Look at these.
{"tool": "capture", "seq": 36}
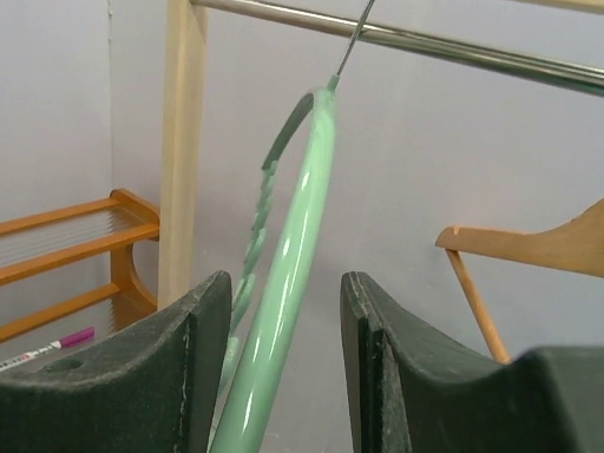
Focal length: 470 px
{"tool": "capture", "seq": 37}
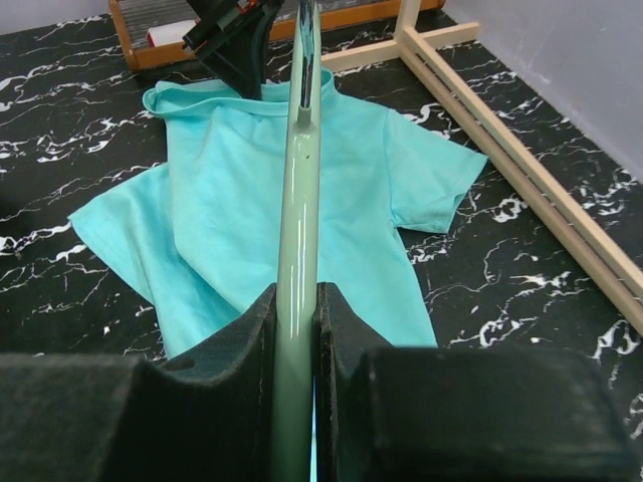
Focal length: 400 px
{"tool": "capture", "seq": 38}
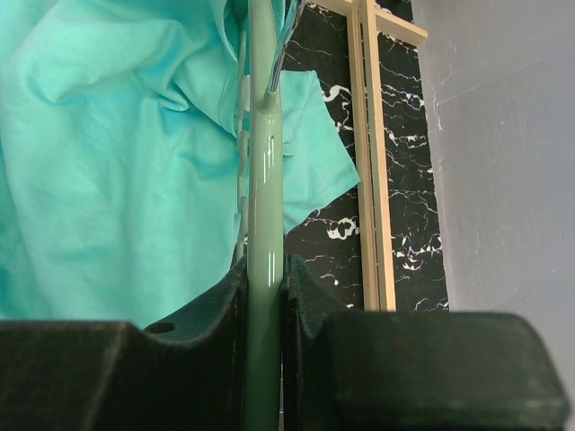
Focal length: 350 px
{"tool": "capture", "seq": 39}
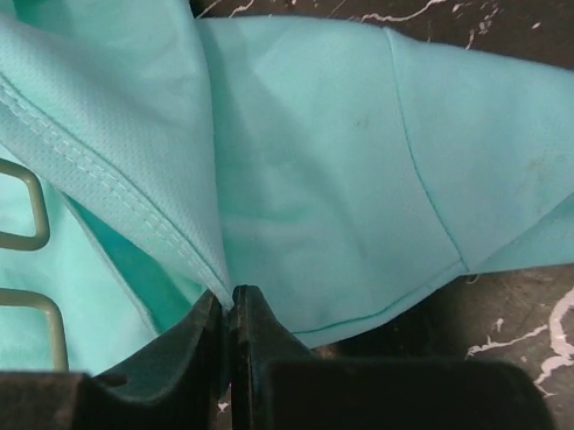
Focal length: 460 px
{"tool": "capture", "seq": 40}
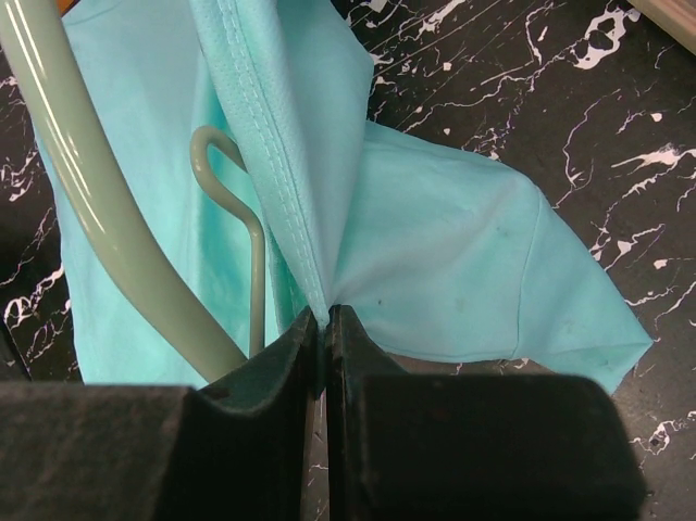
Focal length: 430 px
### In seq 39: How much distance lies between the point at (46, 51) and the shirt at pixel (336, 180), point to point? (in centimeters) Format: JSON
{"result_cm": 11.2}

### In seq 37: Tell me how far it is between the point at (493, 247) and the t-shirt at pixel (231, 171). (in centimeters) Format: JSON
{"result_cm": 28.0}

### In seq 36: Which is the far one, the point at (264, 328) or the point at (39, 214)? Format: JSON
{"result": "point at (39, 214)"}

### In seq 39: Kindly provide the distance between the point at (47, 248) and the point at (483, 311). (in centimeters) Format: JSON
{"result_cm": 21.7}

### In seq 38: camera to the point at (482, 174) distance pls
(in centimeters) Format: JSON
{"result_cm": 47.8}

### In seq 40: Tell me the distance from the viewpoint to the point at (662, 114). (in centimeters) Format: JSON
{"result_cm": 25.8}

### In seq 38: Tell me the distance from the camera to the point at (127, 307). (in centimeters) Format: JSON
{"result_cm": 27.1}

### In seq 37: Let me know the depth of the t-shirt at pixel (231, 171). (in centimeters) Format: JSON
{"result_cm": 38.0}

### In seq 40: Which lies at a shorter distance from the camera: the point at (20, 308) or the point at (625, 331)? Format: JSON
{"result": "point at (625, 331)"}

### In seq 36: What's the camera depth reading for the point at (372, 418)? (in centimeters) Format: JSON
{"result_cm": 10.5}

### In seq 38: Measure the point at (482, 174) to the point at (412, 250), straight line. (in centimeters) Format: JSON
{"result_cm": 14.1}

